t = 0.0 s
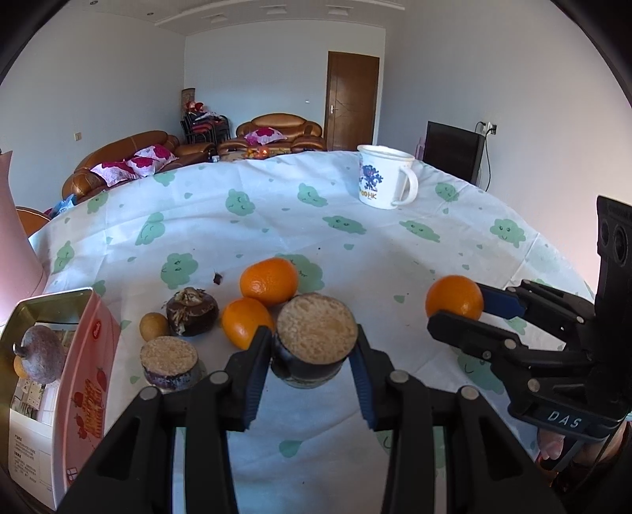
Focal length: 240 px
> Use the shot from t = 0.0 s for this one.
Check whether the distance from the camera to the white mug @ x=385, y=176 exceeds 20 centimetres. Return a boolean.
true
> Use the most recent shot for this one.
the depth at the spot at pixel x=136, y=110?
211.8 centimetres
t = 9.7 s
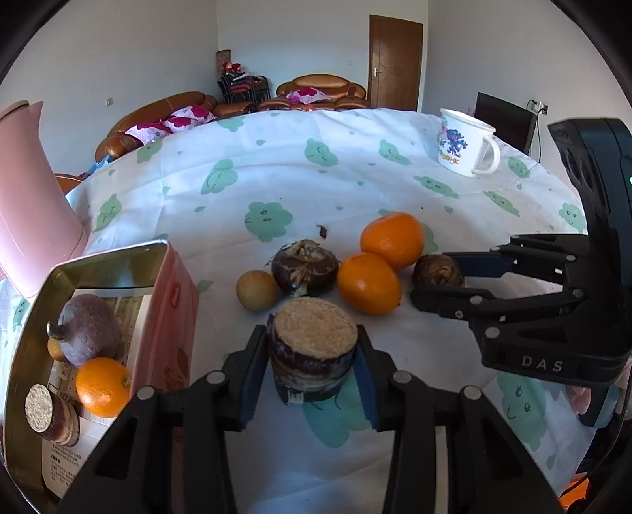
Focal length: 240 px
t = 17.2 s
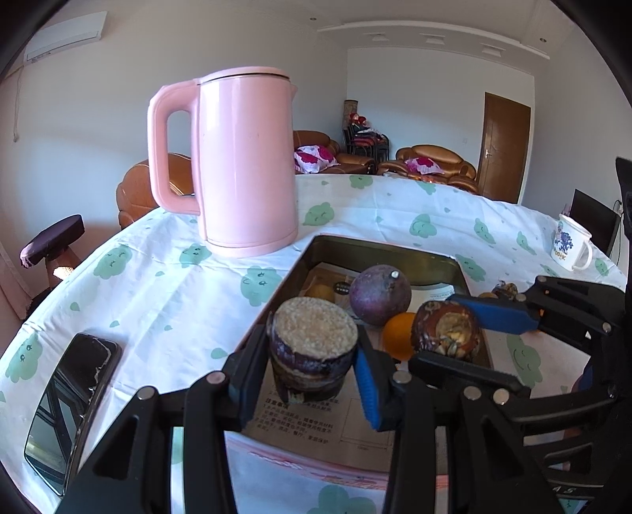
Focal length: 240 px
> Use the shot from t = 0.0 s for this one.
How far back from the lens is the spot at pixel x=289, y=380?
10.7 centimetres
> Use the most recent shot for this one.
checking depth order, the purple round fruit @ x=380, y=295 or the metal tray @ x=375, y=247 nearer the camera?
the purple round fruit
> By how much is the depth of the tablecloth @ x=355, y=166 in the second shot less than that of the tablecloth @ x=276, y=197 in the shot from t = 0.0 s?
8.6 centimetres
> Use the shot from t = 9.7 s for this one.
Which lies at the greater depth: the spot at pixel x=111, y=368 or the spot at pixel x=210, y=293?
the spot at pixel x=210, y=293
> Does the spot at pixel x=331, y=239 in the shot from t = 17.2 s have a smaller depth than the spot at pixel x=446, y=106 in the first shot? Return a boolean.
true
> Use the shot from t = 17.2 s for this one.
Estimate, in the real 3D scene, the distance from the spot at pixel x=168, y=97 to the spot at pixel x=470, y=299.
32.3 centimetres
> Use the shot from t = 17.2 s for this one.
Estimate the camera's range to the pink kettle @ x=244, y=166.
24.8 centimetres
